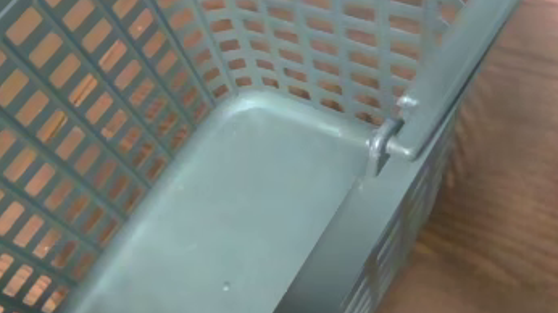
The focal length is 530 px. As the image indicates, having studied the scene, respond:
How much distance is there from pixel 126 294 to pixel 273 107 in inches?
8.75

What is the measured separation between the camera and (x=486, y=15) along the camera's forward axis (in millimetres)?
184

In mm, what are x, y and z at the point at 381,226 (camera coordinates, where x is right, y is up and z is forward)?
(32, -22, 166)

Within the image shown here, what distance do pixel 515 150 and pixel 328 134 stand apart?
0.162m

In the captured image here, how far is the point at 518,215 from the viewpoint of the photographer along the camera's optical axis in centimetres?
44.0

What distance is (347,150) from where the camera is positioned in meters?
0.478

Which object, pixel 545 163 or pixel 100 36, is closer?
pixel 100 36

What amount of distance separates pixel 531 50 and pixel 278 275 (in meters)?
0.323

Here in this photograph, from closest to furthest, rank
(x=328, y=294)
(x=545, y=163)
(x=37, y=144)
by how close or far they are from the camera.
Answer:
1. (x=328, y=294)
2. (x=37, y=144)
3. (x=545, y=163)

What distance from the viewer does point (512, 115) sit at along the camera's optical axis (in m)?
0.487

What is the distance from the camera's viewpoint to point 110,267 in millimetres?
470

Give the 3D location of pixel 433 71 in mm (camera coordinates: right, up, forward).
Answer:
(51, 28, 179)

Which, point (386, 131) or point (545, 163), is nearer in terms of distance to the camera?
point (386, 131)

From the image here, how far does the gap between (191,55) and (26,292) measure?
0.245m

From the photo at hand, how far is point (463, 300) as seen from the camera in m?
0.416

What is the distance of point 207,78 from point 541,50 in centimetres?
31.7

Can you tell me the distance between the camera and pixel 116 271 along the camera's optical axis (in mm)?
470

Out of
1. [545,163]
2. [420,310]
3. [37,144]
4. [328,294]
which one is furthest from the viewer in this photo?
[545,163]

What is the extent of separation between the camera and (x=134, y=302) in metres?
0.452

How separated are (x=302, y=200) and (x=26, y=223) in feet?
0.756

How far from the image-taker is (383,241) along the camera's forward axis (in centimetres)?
17.0

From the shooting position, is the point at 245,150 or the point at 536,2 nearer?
the point at 245,150

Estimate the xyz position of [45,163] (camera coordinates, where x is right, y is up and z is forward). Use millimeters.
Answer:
(-181, -6, 394)
